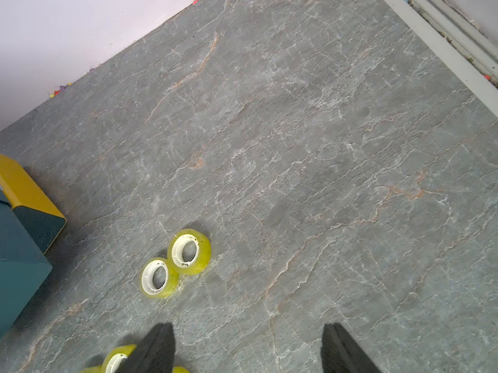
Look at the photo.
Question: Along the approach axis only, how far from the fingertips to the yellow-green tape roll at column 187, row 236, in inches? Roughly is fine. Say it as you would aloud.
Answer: eight inches

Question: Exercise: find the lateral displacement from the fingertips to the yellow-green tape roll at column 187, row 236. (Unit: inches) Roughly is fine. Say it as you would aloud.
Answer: three inches to the left

